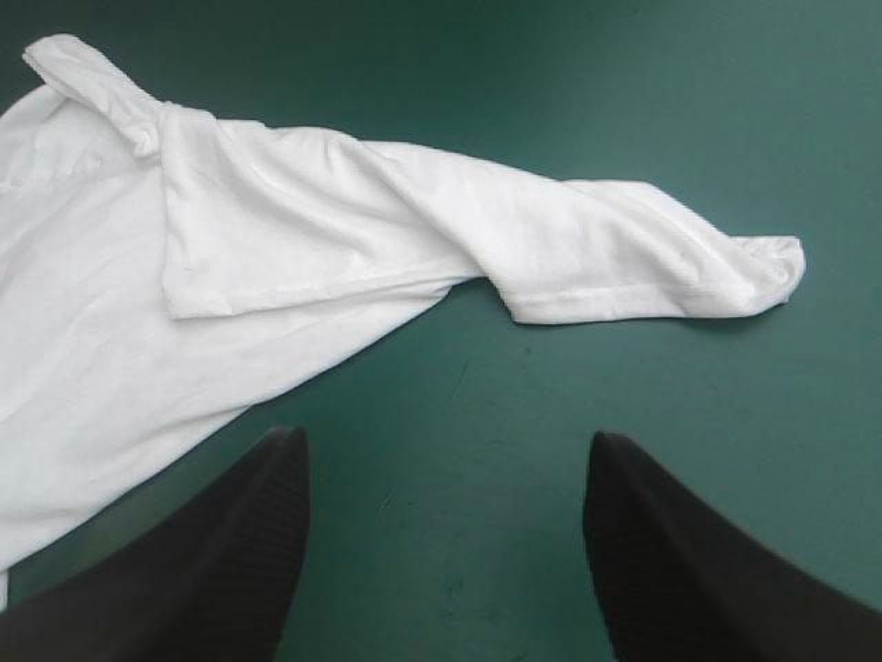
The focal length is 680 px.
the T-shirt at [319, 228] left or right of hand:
left
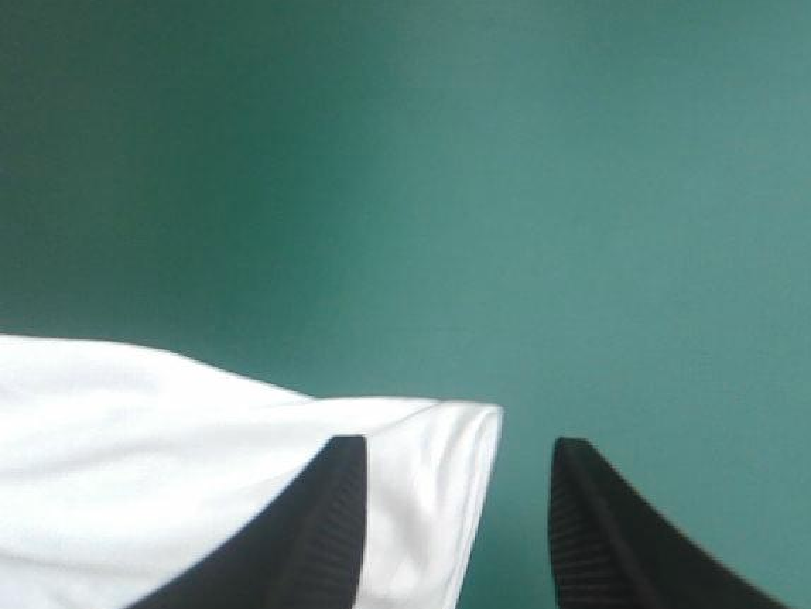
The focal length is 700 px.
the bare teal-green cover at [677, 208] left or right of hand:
right
